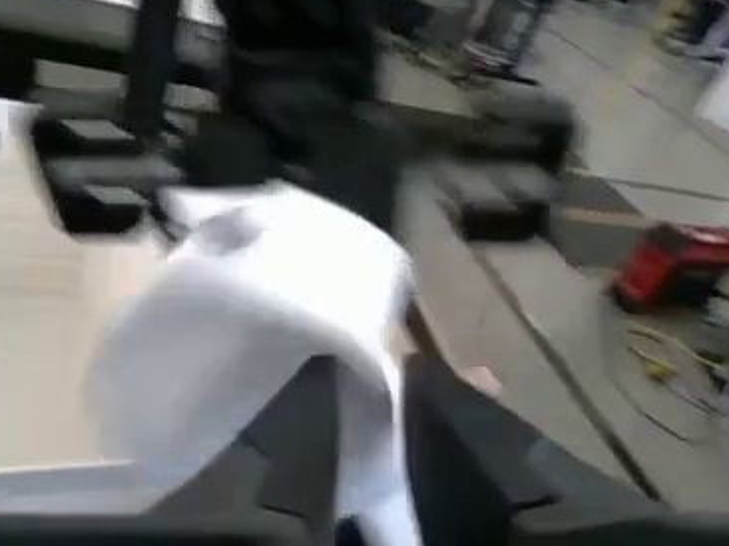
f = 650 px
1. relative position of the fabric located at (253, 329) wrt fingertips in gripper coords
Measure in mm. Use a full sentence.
To bring the fingertips to the fabric located at (253, 329), the gripper must move 19 mm left, 6 mm up and 9 mm forward.
